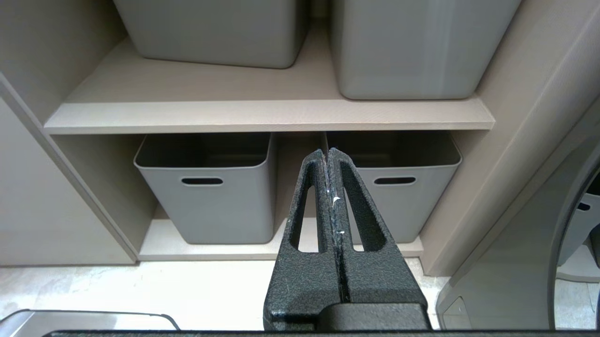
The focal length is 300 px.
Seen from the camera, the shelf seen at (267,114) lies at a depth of 20 in.
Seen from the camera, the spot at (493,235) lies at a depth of 23 in.
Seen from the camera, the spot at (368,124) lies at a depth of 19 in.
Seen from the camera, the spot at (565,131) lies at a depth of 16 in.
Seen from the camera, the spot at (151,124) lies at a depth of 19 in.
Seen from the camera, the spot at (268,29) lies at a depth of 21 in.
